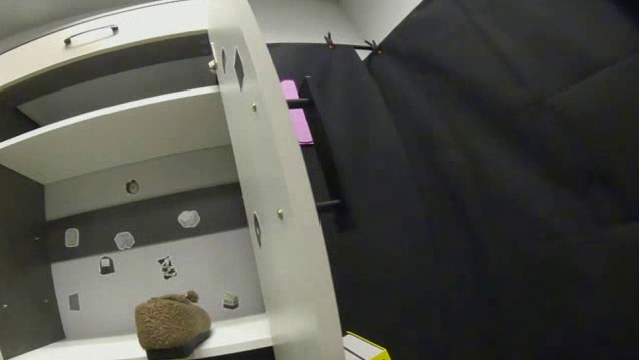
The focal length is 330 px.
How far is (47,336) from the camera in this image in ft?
1.380

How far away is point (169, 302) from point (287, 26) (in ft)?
5.984

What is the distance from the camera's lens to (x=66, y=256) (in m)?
0.595

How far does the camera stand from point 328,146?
0.942 meters

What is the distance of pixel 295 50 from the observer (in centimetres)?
109.5

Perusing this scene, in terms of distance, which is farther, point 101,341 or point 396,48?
point 396,48

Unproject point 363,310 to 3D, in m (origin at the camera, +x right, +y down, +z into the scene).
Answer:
(0.132, 0.387, 0.799)

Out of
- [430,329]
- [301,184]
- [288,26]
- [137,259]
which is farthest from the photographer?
[288,26]

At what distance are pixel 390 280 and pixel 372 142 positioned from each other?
0.465 m

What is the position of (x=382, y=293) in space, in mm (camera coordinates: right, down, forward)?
(185, 340, 827)

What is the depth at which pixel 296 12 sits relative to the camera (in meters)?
1.789

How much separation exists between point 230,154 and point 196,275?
365 millimetres

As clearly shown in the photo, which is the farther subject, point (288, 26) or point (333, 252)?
point (288, 26)

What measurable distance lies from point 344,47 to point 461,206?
2.521 ft

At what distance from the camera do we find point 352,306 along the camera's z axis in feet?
2.612

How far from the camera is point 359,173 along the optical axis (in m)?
0.941

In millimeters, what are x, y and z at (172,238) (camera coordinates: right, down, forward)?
(-353, 154, 702)

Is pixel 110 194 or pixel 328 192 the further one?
pixel 328 192

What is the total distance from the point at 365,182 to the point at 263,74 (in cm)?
74.1

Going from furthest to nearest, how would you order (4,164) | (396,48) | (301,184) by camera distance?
1. (396,48)
2. (4,164)
3. (301,184)

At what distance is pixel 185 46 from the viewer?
1.742ft

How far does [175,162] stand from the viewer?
772 mm

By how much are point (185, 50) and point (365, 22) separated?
1543 mm
